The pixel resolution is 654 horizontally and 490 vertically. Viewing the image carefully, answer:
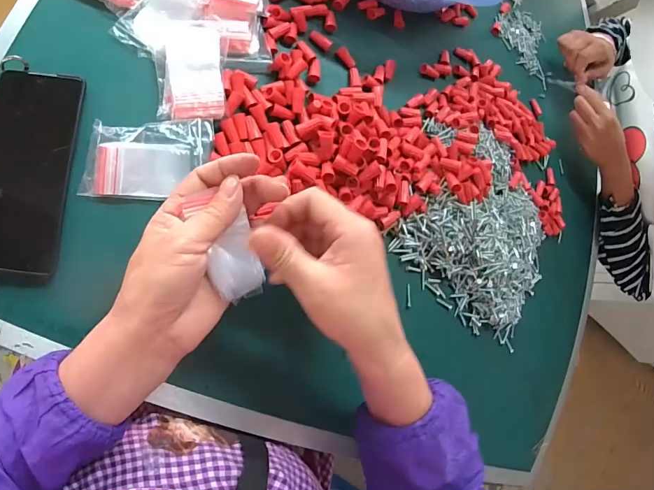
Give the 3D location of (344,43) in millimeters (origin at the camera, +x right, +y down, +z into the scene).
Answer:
(30, -207, 415)

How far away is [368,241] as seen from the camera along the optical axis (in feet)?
0.883

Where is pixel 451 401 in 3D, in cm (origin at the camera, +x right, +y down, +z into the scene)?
(10.1, 11.2, 30.3)

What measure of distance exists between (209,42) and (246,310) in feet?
0.741

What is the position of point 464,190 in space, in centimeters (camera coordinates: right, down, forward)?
(14.0, -5.4, 41.2)

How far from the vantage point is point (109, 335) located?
22.8 centimetres

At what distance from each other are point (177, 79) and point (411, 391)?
0.293 metres

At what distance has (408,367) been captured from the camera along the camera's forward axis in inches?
10.98

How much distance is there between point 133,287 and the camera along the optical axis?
0.755ft

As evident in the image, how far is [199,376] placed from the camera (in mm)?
323

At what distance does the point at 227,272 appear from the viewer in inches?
10.68

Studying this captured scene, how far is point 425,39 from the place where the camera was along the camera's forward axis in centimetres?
46.0

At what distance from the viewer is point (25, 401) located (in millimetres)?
210

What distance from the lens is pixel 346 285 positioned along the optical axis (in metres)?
0.258

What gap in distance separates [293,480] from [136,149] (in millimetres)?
295

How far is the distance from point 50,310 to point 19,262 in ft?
0.150

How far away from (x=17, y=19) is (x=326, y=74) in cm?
29.0
